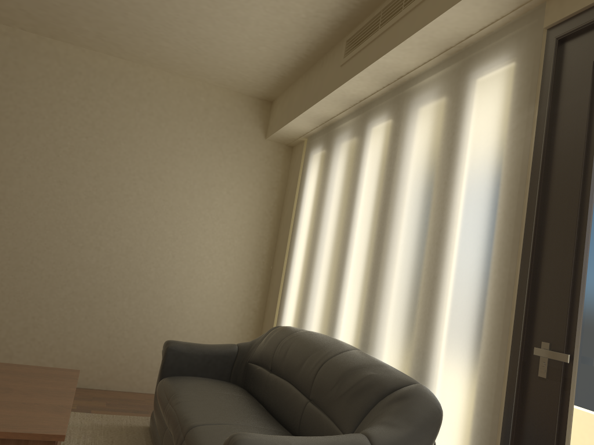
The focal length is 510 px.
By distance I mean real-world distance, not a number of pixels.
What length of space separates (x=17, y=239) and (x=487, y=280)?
3900mm

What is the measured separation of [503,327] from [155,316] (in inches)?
136

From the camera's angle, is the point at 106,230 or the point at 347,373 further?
the point at 106,230

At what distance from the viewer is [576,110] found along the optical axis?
2023 millimetres

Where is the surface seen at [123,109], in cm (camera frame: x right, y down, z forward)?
(-161, -105, 478)

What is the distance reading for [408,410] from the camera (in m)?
2.10

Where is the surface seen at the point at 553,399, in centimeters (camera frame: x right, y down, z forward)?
(93, 64, 186)

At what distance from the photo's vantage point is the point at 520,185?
2.17m

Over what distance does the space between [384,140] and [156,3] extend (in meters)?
1.90

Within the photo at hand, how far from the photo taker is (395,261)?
2.98 meters

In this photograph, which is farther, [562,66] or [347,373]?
[347,373]

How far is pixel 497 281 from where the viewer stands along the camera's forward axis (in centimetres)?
218

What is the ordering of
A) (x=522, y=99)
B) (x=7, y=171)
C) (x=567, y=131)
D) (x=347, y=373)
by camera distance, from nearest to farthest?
(x=567, y=131) < (x=522, y=99) < (x=347, y=373) < (x=7, y=171)

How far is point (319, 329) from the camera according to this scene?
3.78 meters

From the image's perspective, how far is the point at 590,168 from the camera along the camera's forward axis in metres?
1.93

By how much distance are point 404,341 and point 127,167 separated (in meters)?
3.16

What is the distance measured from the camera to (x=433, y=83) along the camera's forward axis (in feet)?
9.77

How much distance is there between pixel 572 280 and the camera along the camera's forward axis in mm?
1893

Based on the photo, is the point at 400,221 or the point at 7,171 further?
the point at 7,171

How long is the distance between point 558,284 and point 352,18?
226cm

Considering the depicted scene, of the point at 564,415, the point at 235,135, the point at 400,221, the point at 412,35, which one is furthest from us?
the point at 235,135

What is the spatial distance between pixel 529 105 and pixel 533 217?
498 millimetres

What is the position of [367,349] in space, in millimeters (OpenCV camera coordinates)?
(422, 759, 3081)
